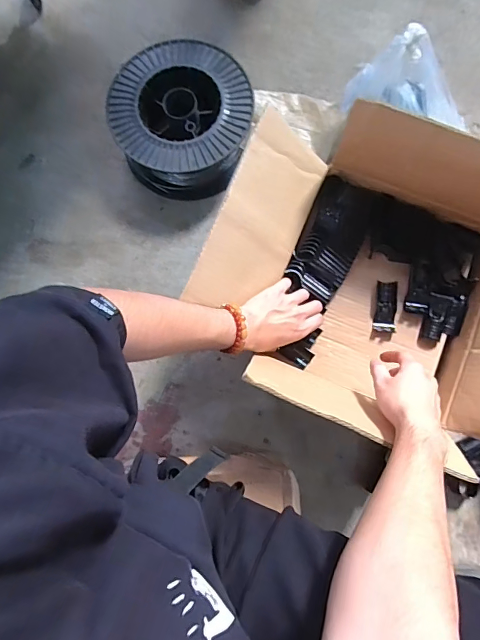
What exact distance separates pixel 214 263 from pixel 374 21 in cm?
70.3

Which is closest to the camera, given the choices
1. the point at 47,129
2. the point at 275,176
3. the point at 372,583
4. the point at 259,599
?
the point at 372,583

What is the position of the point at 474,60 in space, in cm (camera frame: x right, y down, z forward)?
(46.6, -51.5, 81.5)

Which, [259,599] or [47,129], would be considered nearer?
[259,599]

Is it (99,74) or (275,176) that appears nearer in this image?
(275,176)

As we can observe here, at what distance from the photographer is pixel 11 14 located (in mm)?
876

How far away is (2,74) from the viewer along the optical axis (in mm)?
748

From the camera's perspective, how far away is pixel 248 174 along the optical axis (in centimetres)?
52.9

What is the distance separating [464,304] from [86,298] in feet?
1.812

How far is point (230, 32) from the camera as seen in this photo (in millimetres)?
844

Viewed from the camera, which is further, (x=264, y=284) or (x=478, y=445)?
(x=478, y=445)

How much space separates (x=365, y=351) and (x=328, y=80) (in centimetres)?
55.8

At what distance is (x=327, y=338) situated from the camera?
63.7 centimetres

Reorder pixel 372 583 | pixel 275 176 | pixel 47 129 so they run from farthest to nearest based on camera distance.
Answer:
pixel 47 129 > pixel 275 176 > pixel 372 583

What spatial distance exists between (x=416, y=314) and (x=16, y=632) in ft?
2.028

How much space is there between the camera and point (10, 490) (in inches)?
5.91

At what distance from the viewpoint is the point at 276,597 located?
1.134 ft

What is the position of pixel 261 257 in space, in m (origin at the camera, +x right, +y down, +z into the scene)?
(0.030, -0.085, 0.557)

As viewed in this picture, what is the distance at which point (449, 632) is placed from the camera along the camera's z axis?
0.252 metres

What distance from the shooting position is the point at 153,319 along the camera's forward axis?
382 millimetres

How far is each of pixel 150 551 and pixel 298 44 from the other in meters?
0.935

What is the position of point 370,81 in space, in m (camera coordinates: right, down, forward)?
(0.211, -0.386, 0.664)

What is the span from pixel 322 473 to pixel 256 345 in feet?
0.894
